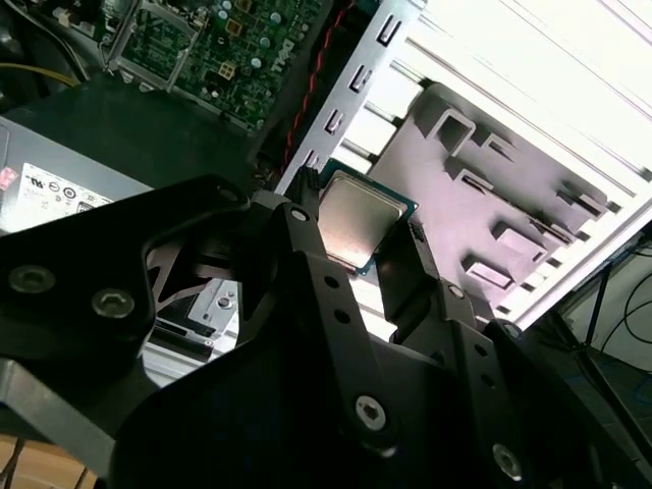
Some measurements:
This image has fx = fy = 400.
Looking through the camera, the spot at (86, 329) is about 6.1 centimeters away.
Judging by eye, the spot at (515, 443) is 7.1 centimeters from the camera.
The distance from the camera to the spot at (579, 24) minus the distance to the spot at (334, 345) comes out to 23.9 centimeters.
Checking the spot at (572, 173) against the spot at (326, 188), the farther from the camera turns out to be the spot at (572, 173).
From where the picture was taken, the spot at (277, 114) is about 19.7 centimeters away.
The distance from the spot at (326, 188) to the spot at (572, 173) is 33.3 centimeters.
